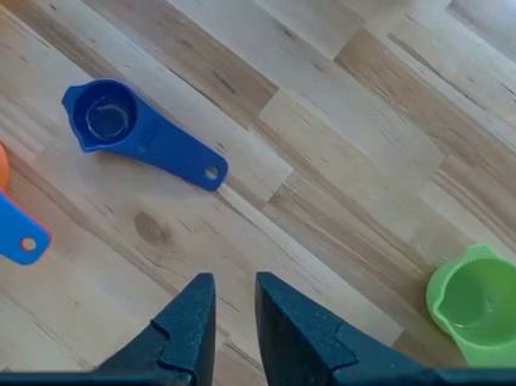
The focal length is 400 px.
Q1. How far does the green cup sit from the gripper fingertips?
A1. 28.3 cm

